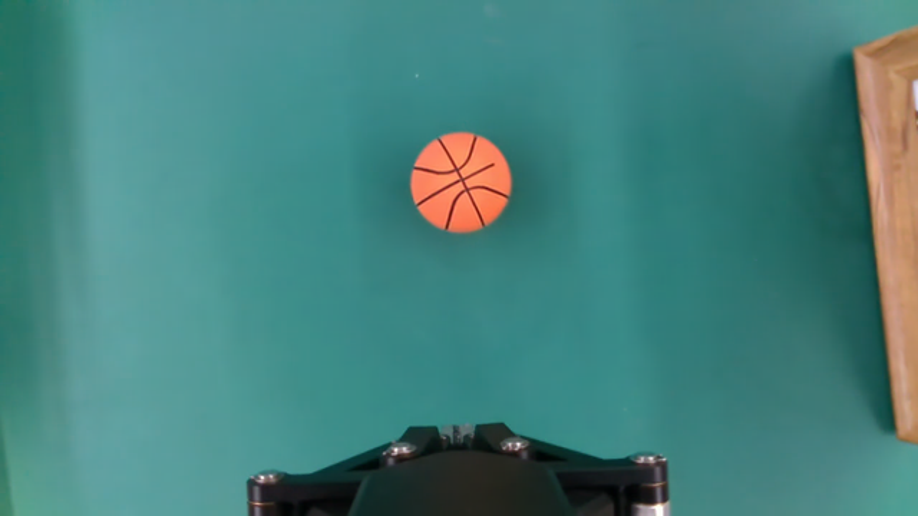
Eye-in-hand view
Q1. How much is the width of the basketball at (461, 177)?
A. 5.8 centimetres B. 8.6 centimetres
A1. A.

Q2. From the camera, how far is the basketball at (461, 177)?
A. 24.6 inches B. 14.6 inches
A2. B.

